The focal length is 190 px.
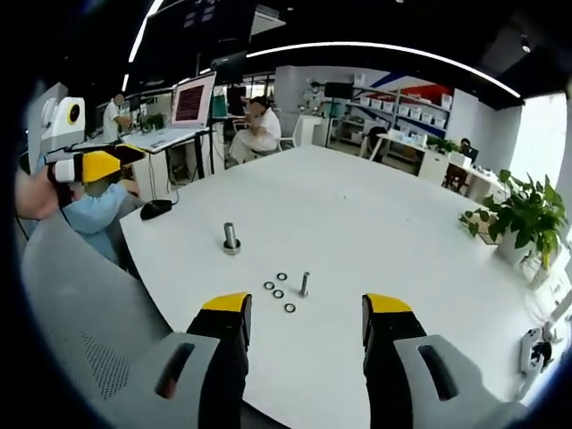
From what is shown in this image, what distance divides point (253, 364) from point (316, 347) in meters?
0.091

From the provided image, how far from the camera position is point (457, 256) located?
38.3cm

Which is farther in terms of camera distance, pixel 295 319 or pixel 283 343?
pixel 295 319

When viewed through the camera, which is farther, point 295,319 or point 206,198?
point 206,198

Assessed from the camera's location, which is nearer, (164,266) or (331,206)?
(164,266)

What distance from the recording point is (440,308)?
25.6 centimetres

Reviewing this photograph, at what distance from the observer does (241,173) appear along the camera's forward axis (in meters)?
0.698

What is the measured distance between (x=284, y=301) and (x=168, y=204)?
1.415ft

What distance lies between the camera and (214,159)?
202.7cm

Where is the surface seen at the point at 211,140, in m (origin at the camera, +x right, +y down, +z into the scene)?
(-0.943, -0.754, 1.722)

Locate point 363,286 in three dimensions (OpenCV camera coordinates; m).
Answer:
(0.113, 0.134, 0.311)

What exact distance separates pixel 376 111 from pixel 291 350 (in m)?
5.584

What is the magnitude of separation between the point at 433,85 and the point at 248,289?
5.854m

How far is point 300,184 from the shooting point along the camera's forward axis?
2.161 feet

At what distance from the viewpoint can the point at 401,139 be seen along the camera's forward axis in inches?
101.47

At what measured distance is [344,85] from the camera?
3295 mm

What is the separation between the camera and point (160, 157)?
141.3cm

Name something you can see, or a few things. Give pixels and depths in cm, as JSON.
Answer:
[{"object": "white worktop", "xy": [357, 223], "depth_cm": 48.2}]
